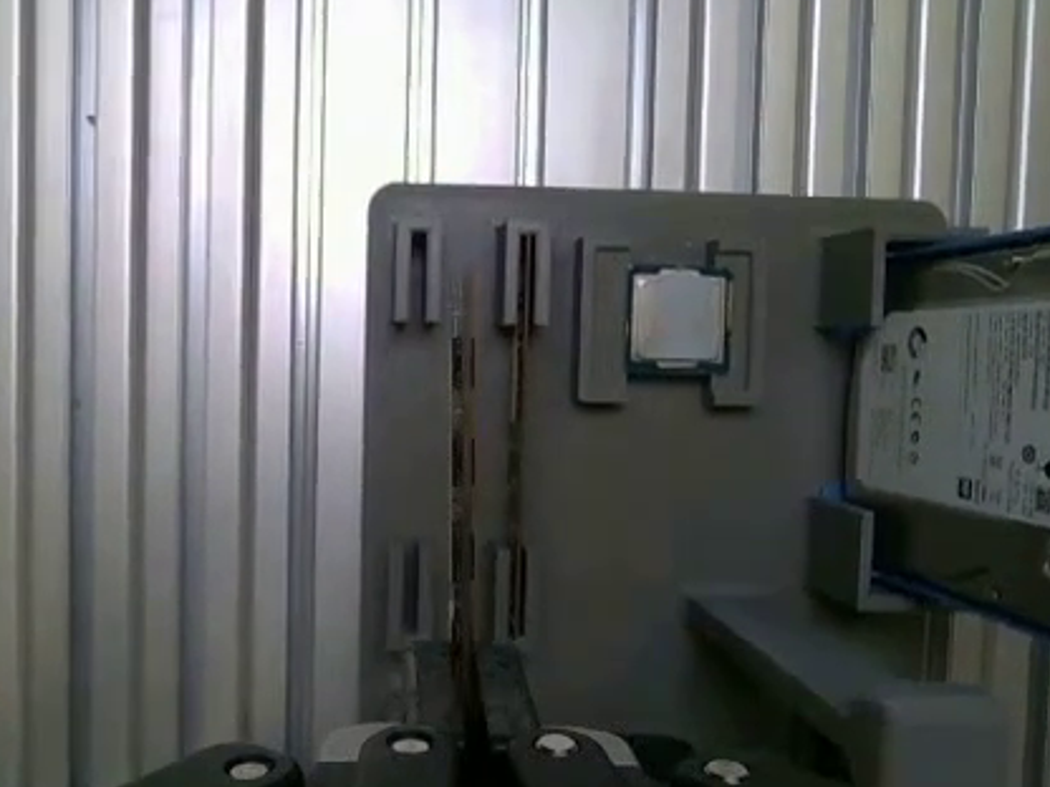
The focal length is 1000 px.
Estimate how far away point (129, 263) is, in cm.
35.0
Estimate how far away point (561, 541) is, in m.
0.350
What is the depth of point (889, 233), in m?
0.313
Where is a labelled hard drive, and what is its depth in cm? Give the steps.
Pixel: (1023, 384)
Endpoints: (1020, 240), (1020, 616)
Apparent span = 616 - 240 = 376 px
True span ~ 10.0 cm
Depth = focal length * true span / apparent span = 1000 * 10.0 / 376 = 26.6 cm
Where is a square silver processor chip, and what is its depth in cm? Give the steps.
Pixel: (680, 303)
Endpoints: (678, 268), (678, 369)
Apparent span = 369 - 268 = 101 px
True span ~ 3.4 cm
Depth = focal length * true span / apparent span = 1000 * 3.4 / 101 = 33.7 cm
